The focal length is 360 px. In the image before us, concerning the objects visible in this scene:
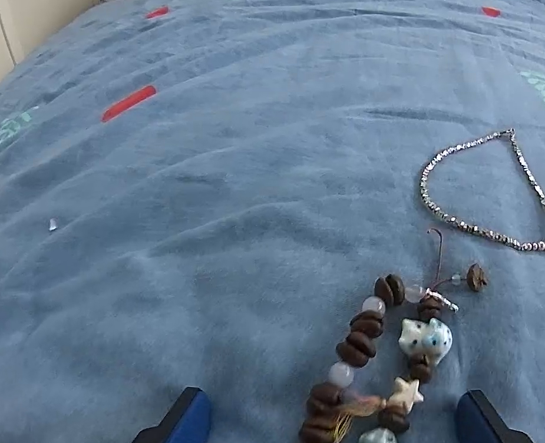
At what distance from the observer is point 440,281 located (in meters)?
0.12

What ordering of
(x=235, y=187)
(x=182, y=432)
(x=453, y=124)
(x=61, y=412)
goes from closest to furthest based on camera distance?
(x=182, y=432) < (x=61, y=412) < (x=235, y=187) < (x=453, y=124)

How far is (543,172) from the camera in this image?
162 millimetres

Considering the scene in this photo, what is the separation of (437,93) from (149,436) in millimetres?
250

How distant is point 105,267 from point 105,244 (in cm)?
1.4

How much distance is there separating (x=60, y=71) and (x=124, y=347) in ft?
1.45

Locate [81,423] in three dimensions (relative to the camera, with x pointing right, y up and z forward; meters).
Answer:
(-0.073, -0.067, 0.103)

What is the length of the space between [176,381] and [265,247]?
0.200ft

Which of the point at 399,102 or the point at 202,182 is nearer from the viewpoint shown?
the point at 202,182

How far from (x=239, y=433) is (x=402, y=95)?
0.21 metres

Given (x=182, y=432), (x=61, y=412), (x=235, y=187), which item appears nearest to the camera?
(x=182, y=432)

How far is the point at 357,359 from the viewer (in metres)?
0.10

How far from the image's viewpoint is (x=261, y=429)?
9.7 centimetres

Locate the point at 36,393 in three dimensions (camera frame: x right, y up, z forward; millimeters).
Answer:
(-100, -61, 112)

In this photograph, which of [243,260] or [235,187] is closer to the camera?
[243,260]

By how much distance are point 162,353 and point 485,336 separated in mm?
115

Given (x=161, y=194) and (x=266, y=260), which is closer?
(x=266, y=260)

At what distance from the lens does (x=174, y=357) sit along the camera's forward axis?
117 millimetres

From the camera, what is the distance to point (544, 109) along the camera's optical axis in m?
0.22

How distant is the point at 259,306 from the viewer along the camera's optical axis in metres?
0.13

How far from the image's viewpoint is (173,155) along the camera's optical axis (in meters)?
0.20

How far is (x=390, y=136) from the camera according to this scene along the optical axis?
186mm

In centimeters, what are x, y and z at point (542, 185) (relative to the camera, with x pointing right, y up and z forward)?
(14.0, 2.7, 15.4)
